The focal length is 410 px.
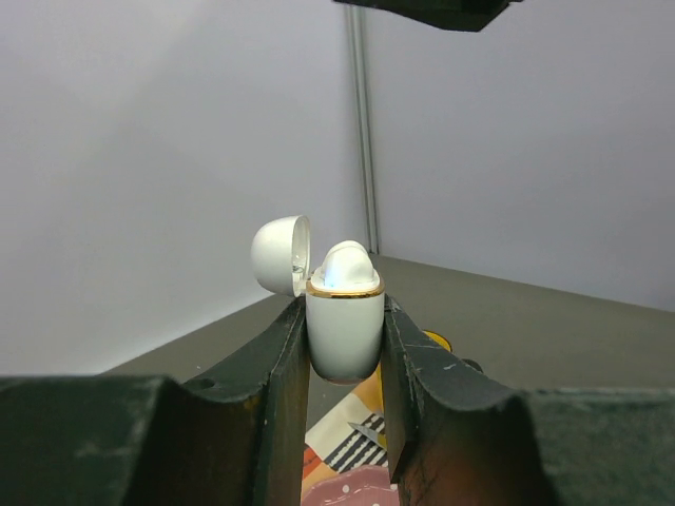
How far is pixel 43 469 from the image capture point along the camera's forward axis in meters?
0.030

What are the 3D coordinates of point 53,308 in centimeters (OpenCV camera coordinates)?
(-44.1, 8.3, 62.0)

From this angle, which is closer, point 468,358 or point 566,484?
point 566,484

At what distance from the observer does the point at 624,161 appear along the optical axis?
68.5 centimetres

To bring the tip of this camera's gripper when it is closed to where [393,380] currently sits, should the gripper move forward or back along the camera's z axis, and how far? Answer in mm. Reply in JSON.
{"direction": "back", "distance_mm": 55}

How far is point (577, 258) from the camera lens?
0.785 metres

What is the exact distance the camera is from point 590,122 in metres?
0.703

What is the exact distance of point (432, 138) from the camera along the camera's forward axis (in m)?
0.920

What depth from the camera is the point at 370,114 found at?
1.017m

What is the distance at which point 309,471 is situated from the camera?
1.359 feet

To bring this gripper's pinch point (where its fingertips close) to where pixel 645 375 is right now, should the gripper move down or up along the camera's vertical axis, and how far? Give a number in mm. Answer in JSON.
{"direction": "down", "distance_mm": 136}

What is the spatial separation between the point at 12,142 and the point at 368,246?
0.790m

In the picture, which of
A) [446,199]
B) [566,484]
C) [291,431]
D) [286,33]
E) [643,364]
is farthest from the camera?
[446,199]

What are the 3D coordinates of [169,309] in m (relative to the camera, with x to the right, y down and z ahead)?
(-0.319, 0.102, 0.755)

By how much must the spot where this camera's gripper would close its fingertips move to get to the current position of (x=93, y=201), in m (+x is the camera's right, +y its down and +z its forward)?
(-0.391, -0.100, 0.489)

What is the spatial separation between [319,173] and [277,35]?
0.984ft

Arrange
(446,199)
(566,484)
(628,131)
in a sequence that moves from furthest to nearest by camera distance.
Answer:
(446,199), (628,131), (566,484)

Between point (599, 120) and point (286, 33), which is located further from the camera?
point (286, 33)

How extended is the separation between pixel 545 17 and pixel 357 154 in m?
0.496

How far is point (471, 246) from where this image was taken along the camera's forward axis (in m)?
0.933

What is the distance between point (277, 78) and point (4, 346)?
0.660m

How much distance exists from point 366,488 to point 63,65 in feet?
2.215

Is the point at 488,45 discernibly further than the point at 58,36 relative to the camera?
Yes

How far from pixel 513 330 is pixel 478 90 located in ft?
1.567

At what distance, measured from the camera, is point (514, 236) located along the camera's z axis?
0.859 metres

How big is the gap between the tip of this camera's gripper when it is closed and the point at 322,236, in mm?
864

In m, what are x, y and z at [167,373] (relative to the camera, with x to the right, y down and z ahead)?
(-0.269, 0.184, 0.628)
